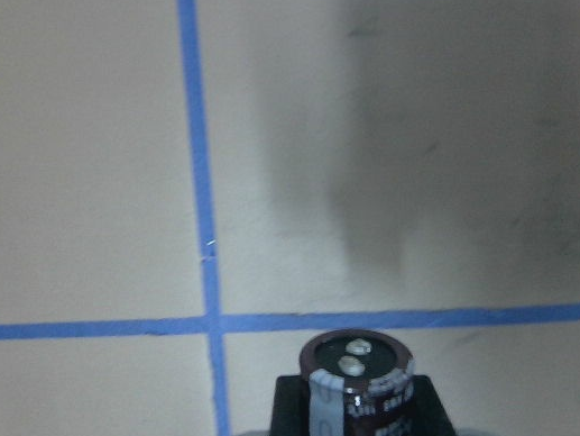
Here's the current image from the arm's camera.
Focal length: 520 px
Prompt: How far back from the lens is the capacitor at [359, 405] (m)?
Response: 0.128 m

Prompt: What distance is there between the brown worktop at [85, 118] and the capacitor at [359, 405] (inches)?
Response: 9.4 in

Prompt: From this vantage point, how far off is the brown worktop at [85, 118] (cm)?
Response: 29.8 cm

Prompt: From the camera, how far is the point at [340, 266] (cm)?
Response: 29.4 cm

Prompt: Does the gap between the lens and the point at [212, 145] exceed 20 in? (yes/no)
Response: no

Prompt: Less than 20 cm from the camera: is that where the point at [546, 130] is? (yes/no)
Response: no

